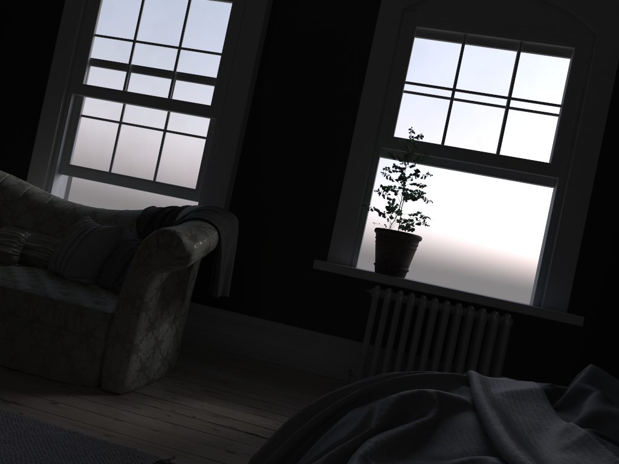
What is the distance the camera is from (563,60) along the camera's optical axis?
4.12 meters

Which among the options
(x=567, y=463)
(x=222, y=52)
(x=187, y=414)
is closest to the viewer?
(x=567, y=463)

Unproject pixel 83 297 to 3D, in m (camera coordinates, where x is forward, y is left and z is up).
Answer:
(3.08, 1.30, -0.32)

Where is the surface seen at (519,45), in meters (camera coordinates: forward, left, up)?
(4.17, -1.63, 1.53)

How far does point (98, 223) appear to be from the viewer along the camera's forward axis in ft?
13.3

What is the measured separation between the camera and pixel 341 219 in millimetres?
4285

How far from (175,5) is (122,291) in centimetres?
290

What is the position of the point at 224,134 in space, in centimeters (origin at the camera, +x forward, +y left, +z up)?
(448, 71, 90)

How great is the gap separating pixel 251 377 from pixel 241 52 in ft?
8.68

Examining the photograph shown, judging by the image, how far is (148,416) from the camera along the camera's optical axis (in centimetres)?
269

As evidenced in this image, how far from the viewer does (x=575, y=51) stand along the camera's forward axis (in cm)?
408

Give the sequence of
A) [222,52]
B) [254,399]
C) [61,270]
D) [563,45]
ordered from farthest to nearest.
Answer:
[222,52], [563,45], [61,270], [254,399]

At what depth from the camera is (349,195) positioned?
14.1 feet

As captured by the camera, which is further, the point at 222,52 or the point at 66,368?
the point at 222,52

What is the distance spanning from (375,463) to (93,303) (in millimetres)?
2453

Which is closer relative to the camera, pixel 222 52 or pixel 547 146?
pixel 547 146

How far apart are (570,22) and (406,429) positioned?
159 inches

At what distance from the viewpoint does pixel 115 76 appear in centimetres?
472

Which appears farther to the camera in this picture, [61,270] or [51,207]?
[51,207]

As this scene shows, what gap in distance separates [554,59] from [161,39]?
324 centimetres

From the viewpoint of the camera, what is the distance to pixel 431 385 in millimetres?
1641

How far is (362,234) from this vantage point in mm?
4284

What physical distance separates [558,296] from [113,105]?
4.03 metres
